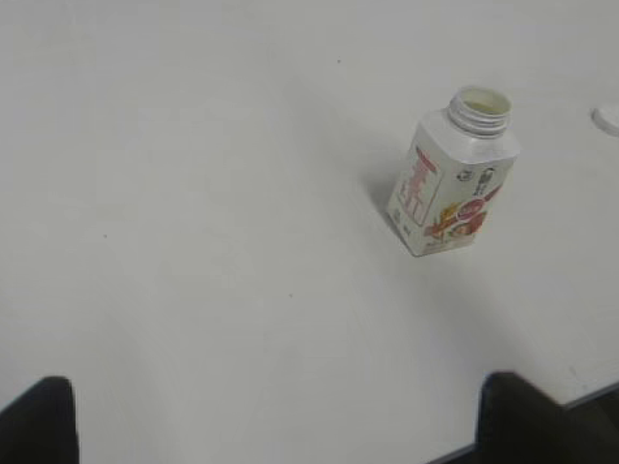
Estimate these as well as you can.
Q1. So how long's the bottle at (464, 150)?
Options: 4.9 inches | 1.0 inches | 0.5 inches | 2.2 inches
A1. 4.9 inches

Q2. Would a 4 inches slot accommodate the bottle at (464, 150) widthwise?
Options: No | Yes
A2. Yes

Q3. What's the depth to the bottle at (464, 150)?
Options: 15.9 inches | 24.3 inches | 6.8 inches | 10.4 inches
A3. 15.9 inches

